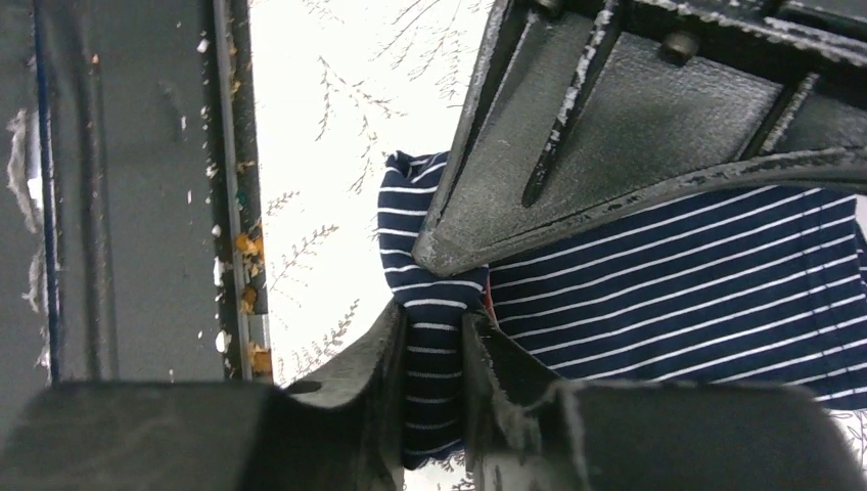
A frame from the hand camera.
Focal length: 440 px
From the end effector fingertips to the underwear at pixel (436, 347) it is 26 mm.
